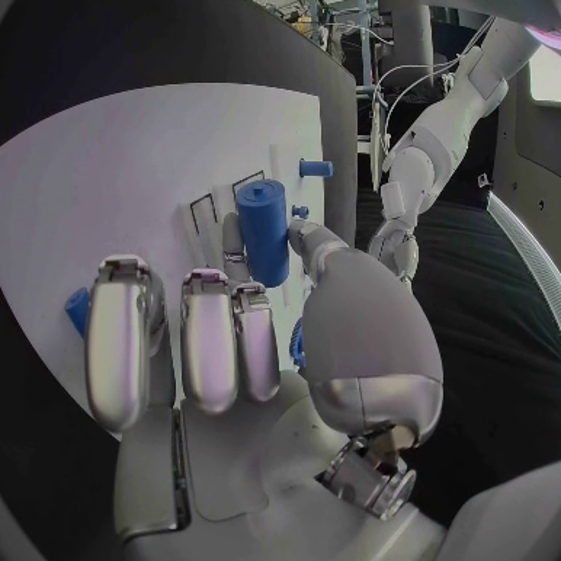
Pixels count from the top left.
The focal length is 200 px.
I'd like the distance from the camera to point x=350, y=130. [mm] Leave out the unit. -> 466
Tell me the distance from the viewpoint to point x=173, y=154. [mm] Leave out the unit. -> 106
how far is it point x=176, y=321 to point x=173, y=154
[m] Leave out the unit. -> 0.094
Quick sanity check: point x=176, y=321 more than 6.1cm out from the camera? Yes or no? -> yes
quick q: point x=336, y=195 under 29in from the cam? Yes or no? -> yes
